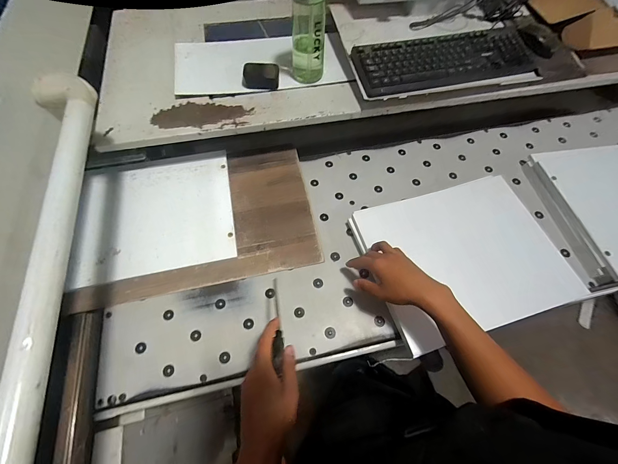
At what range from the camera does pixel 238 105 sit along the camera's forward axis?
2.100 ft

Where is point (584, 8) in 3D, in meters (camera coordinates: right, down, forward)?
(0.680, -0.550, 0.696)

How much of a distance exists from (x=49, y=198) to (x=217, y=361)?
0.359m

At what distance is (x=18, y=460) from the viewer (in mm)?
249

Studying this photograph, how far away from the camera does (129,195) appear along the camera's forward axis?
644 millimetres

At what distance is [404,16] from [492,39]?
21.8 centimetres

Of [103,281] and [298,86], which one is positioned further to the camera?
[298,86]

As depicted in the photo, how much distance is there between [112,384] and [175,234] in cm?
29.1

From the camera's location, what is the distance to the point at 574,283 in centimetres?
56.3

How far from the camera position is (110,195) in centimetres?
64.1

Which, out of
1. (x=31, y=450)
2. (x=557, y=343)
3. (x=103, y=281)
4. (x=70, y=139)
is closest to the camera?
(x=31, y=450)

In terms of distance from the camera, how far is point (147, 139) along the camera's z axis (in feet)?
1.941

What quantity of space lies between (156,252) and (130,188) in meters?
0.182

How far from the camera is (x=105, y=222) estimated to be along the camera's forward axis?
611mm

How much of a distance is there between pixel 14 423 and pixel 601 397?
193.1 cm

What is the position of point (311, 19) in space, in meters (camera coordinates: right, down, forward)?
(0.006, -0.432, 0.574)

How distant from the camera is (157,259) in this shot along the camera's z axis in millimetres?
583

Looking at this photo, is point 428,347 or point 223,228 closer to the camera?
point 428,347

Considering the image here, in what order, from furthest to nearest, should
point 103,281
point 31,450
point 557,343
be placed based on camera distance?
point 557,343 > point 103,281 > point 31,450

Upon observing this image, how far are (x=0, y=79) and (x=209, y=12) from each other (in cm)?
56.2

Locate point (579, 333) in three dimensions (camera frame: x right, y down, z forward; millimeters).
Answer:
(1304, 488, 1362)

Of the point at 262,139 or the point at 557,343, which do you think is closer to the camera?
the point at 262,139

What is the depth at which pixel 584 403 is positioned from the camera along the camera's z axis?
1252mm
